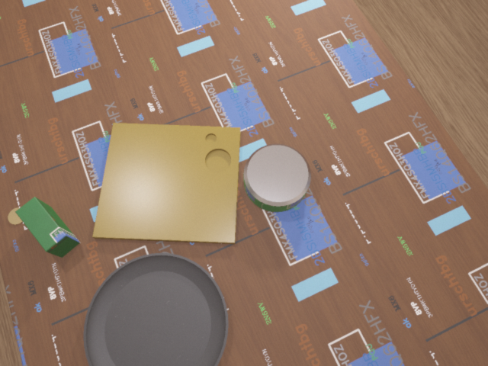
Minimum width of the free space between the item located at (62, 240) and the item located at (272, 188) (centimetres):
21.9
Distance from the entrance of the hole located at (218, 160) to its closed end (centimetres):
0.5
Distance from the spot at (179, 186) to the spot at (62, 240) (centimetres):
15.2
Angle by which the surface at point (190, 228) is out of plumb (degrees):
90
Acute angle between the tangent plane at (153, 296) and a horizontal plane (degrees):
0
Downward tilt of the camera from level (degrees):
70
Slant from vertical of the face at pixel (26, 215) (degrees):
90
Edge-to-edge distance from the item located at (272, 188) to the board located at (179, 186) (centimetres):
0.7
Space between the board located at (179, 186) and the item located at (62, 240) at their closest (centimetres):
1.8
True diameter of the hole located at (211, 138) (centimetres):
1.5
